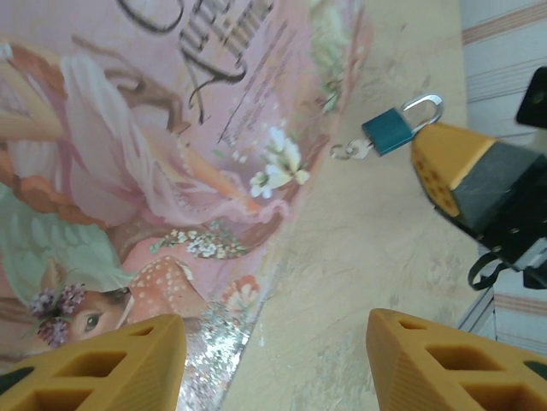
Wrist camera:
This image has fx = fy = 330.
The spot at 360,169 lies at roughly 35.6 centimeters from the camera.
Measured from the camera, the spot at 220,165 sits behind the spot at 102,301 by 3.2 centimeters.
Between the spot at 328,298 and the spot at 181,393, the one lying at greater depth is the spot at 328,298.
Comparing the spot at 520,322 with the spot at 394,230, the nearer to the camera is the spot at 394,230.
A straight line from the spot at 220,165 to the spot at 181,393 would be 8.9 centimeters long.
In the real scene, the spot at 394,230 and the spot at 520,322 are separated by 47.8 centimeters, point to point.
